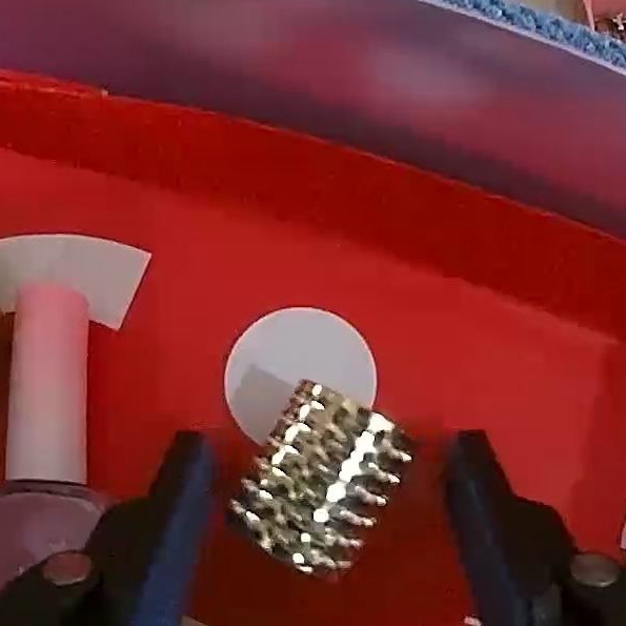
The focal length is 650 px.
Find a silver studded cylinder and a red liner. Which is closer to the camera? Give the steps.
Silver studded cylinder: pixel (323, 478), depth ≈ 11.1 cm
Red liner: pixel (326, 228), depth ≈ 14.2 cm
Compare the depths: 11.1 < 14.2
Closer: silver studded cylinder
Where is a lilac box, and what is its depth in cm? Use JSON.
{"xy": [431, 81], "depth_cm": 10.6}
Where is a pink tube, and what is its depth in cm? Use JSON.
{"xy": [49, 386], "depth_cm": 12.2}
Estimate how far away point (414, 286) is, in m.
0.141
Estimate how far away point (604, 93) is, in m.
0.093
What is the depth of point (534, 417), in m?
0.131
